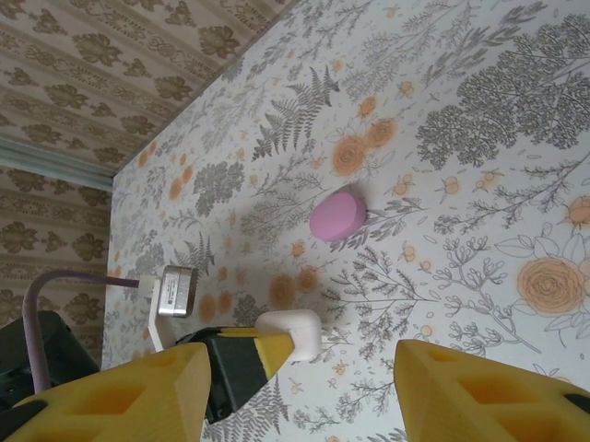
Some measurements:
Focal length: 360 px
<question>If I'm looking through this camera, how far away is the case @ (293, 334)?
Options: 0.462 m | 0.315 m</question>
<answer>0.315 m</answer>
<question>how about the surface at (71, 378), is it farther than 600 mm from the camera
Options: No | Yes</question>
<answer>No</answer>
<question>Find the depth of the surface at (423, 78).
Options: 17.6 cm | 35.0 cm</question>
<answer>35.0 cm</answer>
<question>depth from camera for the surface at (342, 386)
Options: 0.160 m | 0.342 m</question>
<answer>0.342 m</answer>
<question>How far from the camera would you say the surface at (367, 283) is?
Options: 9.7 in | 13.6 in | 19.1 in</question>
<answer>13.6 in</answer>
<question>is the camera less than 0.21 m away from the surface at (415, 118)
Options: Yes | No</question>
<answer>No</answer>
